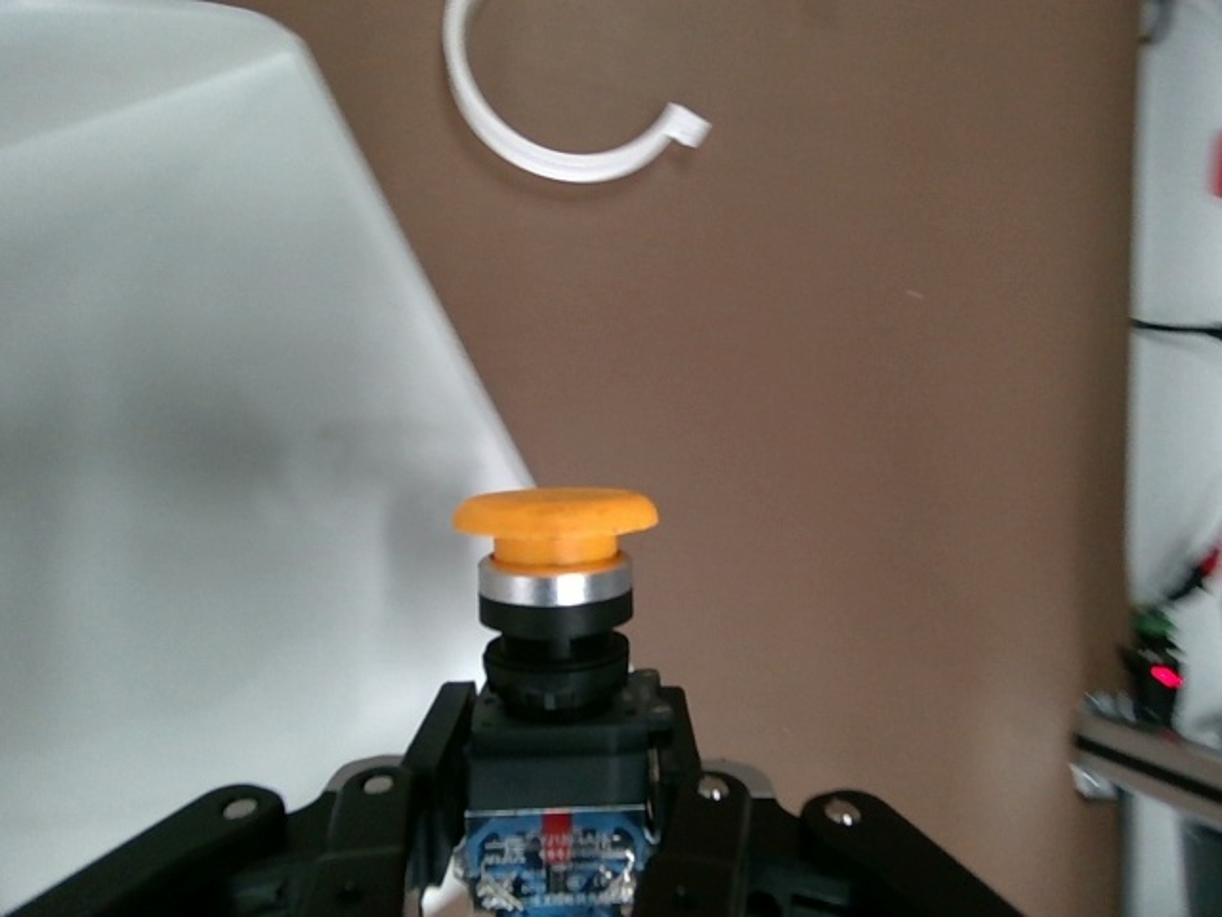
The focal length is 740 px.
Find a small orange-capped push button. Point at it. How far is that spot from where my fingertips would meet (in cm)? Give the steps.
Where the fingertips would meet: at (567, 730), depth ~ 16.4 cm
Small orange-capped push button: at (545, 526), depth ~ 12.7 cm
Forward = object depth - fingertip depth = 12.7 - 16.4 = -3.7 cm
Right of the fingertips ~ -0.1 cm
Down from the fingertips ~ -4.9 cm
Total distance = sqrt(forward**2 + right**2 + down**2) = sqrt((-3.7)**2 + (-0.1)**2 + (-4.9)**2) = 6.1 cm
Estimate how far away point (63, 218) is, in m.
0.241
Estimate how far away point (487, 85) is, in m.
0.475
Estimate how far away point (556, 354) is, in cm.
47.7
